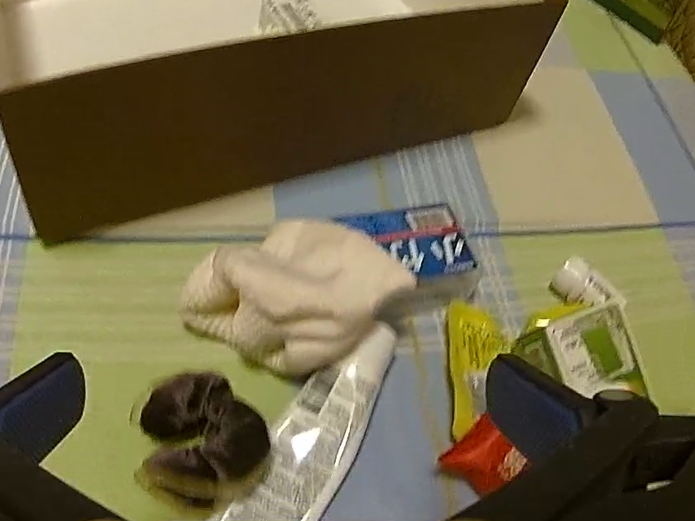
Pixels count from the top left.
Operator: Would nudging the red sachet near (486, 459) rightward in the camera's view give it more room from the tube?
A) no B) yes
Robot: B
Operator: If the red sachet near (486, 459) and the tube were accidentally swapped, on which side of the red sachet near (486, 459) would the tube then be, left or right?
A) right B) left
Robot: A
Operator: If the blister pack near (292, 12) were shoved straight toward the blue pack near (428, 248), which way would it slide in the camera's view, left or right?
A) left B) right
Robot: B
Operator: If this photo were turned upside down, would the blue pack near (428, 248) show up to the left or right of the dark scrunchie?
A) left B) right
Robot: A
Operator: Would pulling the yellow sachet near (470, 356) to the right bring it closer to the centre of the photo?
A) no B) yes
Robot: A
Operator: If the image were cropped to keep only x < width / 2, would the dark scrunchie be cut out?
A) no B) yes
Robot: A
